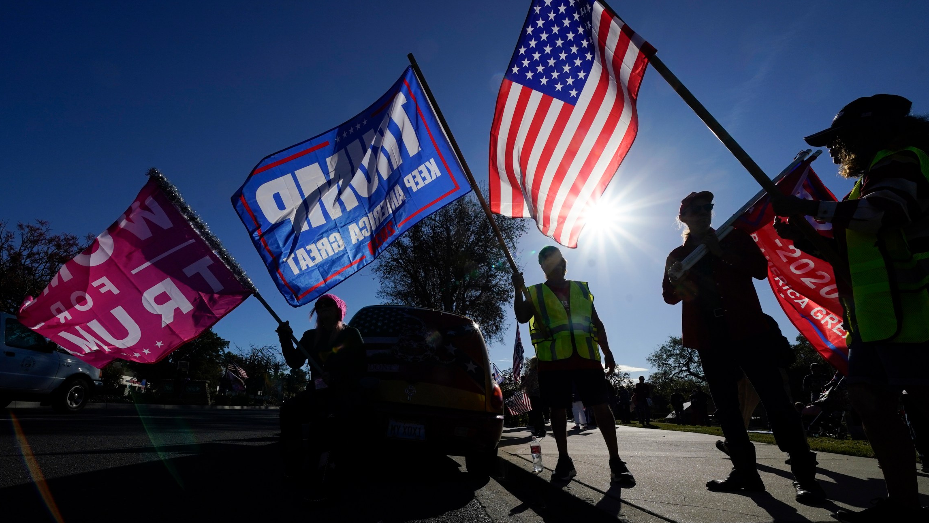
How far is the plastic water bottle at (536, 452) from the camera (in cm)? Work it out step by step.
Edge pixels: (533, 435), (538, 473)
True size ~ 31.6 cm
Size in pixels = sqrt((538 - 533)**2 + (473 - 435)**2) = 38 px
Focal length ~ 530 px
Depth = focal length * true size / size in pixels = 530 * 31.6 / 38 = 440.7 cm
